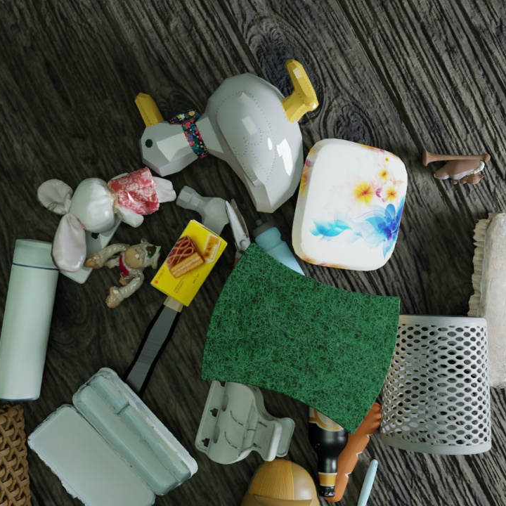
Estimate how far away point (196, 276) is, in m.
0.880
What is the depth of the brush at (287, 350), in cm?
89.9
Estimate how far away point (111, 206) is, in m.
0.888
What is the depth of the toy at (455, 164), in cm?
100.0
